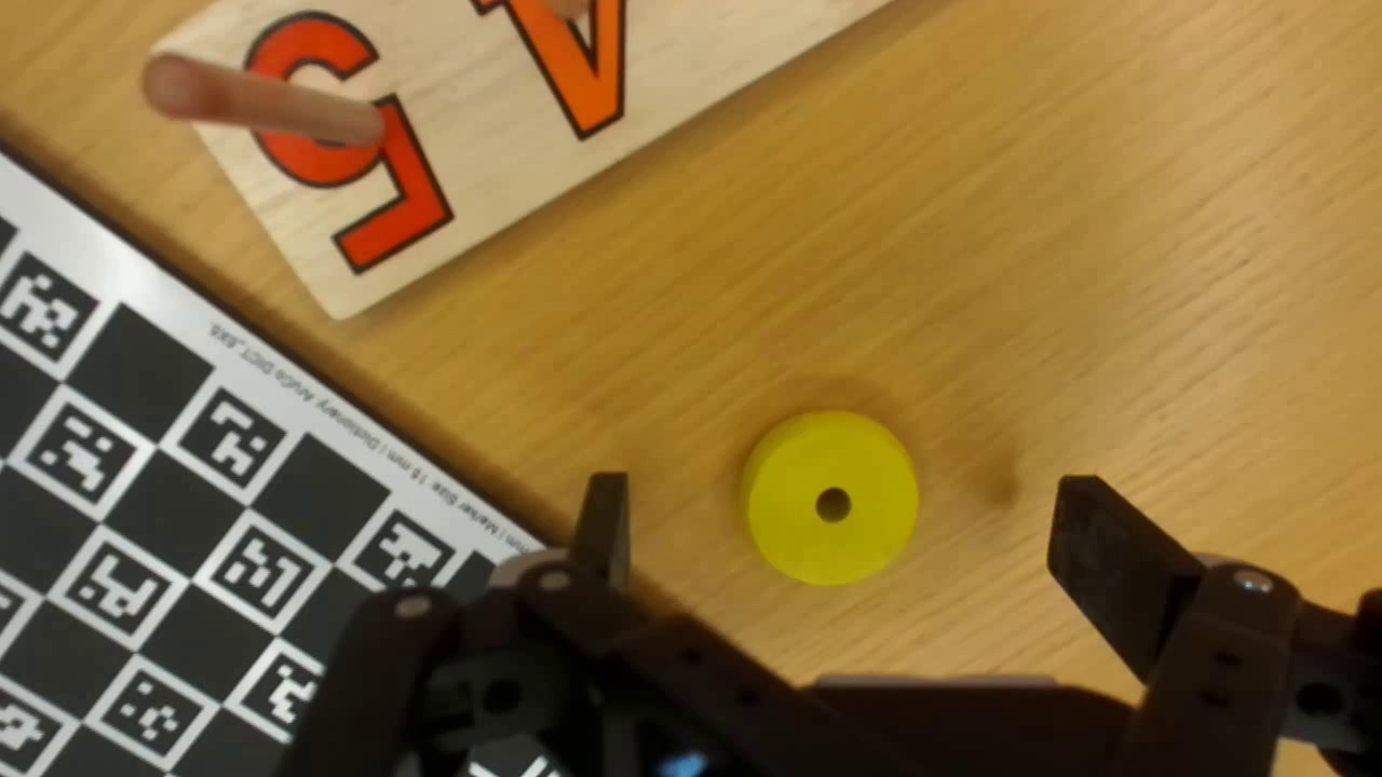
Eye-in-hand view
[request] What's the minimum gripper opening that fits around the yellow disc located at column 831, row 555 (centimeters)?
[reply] Around 3.6 cm, I'd say.
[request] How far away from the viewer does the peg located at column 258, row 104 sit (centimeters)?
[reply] Roughly 9.6 cm.
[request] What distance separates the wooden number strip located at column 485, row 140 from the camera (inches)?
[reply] I'd estimate 5.4 in.
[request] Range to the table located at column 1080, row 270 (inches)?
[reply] Somewhere near 6.1 in.
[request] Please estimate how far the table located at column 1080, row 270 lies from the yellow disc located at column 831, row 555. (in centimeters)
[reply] Just about 7.5 cm.
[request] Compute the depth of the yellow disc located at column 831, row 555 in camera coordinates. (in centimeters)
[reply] Maybe 16.4 cm.
